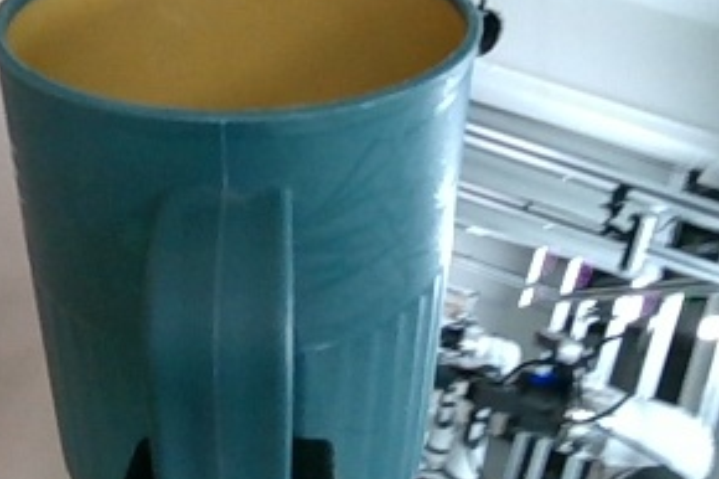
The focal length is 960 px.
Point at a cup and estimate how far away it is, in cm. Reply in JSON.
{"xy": [239, 112], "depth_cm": 12.9}
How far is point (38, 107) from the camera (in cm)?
13.6
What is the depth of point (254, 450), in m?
0.121
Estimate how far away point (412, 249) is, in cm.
14.8
